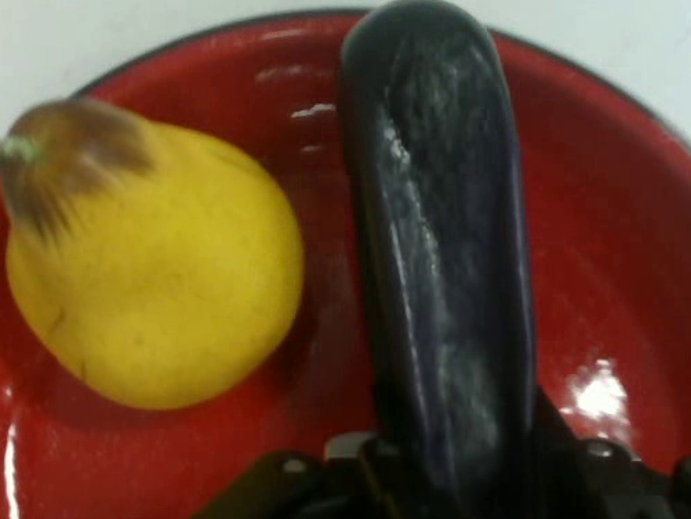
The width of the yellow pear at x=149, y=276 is 8.4 cm.
